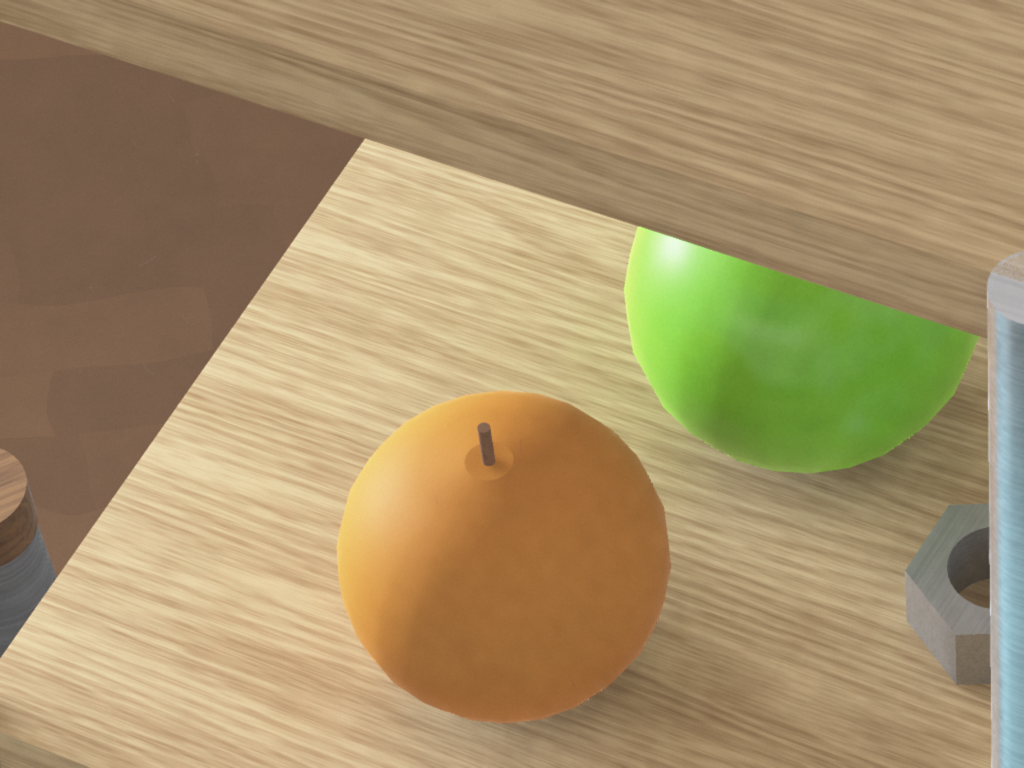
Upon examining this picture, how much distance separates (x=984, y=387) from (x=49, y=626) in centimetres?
20.0

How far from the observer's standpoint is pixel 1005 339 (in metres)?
0.587

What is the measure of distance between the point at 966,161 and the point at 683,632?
0.261 meters

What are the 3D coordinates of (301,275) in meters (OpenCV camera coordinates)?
(-0.046, -0.024, 0.919)

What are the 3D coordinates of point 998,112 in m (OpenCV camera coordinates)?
(0.070, -0.039, 0.608)

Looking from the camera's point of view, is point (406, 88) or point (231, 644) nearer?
point (406, 88)

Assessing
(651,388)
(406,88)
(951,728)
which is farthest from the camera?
(651,388)

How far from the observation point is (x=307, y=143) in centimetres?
290.3

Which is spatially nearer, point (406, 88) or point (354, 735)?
point (406, 88)

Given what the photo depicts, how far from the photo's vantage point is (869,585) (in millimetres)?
851

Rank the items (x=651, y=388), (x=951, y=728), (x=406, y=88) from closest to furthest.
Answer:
(x=406, y=88)
(x=951, y=728)
(x=651, y=388)

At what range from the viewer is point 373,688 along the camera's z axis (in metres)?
0.847

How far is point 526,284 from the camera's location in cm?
91.1

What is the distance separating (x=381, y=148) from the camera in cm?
94.1

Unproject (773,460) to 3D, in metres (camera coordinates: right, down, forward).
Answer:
(0.052, 0.015, 0.846)

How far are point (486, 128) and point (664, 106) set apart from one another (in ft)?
0.087

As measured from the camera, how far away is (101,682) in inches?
33.62

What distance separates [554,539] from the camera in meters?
0.797

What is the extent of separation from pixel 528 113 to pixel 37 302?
223.9 cm

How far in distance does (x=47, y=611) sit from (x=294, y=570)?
51mm

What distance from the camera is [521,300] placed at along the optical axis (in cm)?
90.9

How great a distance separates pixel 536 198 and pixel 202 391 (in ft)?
0.286
